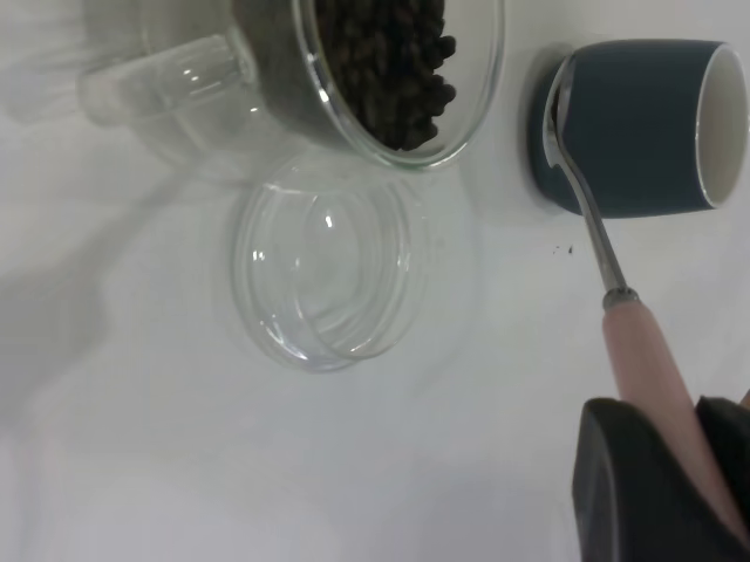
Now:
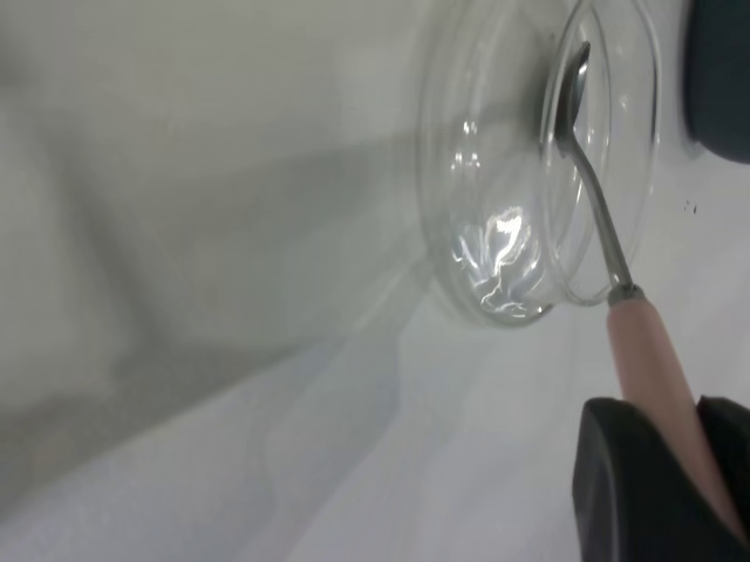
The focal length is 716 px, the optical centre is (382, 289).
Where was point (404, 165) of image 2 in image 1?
[233, 285]
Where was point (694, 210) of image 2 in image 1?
[569, 251]
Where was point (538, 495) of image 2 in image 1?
[406, 477]
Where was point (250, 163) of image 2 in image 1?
[120, 306]
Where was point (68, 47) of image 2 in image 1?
[15, 278]
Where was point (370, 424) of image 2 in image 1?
[230, 434]
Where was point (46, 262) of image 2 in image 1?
[12, 371]
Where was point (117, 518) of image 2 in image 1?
[61, 486]
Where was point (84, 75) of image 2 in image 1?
[24, 288]
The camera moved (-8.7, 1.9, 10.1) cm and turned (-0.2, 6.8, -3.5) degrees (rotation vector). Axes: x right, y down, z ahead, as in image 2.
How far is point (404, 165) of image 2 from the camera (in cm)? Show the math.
Same point in image 1: (233, 285)
Lens distortion: small
Without the rotation = (233, 285) rotated by (0.2, -6.8, 3.5) degrees = (142, 270)
Shift in x = 142 - 404 = -262 px
Pixels from centre = 142 - 382 = -240 px
Depth = (focal length * move right - pixels from centre * move ahead) / shift = (716 * (-8.7) - (-240) * 10.1) / (-262) = (-6229.2 - (-2424)) / (-262) = -3805.2 / (-262) = 14.5 cm
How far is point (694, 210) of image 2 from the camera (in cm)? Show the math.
Same point in image 1: (569, 251)
Lens distortion: small
Without the rotation = (569, 251) rotated by (0.2, -6.8, 3.5) degrees = (483, 258)
Shift in x = 483 - 694 = -211 px
Pixels from centre = 483 - 382 = 101 px
Depth = (focal length * move right - pixels from centre * move ahead) / shift = (716 * (-8.7) - 101 * 10.1) / (-211) = (-6229.2 - 1020.1) / (-211) = -7249.3 / (-211) = 34.4 cm
